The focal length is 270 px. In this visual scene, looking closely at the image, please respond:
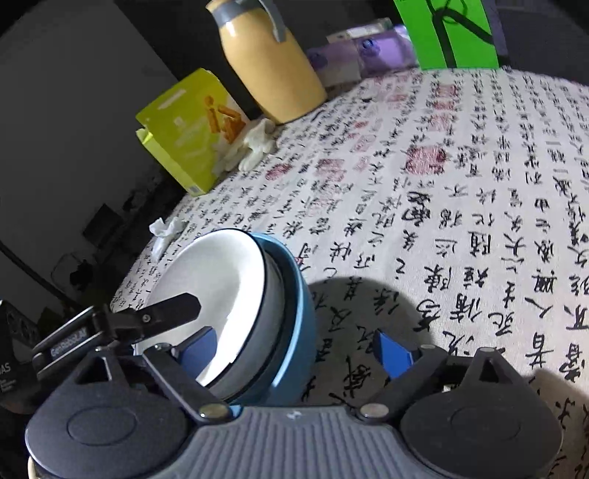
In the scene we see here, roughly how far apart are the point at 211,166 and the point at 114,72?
2.448m

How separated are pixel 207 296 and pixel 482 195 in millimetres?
243

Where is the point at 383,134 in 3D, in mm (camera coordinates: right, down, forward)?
(118, -175, 322)

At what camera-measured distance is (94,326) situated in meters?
0.112

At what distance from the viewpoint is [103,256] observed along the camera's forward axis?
167.7cm

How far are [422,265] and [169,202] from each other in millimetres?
1950

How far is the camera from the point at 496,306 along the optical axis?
5.72 inches

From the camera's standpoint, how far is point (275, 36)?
0.364 m

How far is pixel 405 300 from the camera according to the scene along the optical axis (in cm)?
18.5

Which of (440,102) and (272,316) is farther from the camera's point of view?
(440,102)

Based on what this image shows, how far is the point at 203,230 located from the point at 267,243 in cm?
26.6

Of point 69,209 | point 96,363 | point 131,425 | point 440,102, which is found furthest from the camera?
point 69,209

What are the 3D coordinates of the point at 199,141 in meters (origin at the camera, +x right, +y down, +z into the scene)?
(-0.178, -0.231, 0.451)

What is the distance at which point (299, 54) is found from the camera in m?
0.418

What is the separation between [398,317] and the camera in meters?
0.180

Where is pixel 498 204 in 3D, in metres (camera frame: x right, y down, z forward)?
(0.174, -0.053, 0.183)

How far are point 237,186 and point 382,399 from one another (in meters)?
0.415

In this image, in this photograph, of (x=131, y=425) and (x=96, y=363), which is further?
(x=96, y=363)

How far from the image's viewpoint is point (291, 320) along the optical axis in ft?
0.453

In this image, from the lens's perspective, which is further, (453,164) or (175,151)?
(175,151)

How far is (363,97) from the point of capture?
429mm

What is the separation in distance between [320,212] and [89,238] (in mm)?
2250

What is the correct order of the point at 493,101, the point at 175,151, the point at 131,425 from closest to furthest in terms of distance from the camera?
the point at 131,425 < the point at 493,101 < the point at 175,151
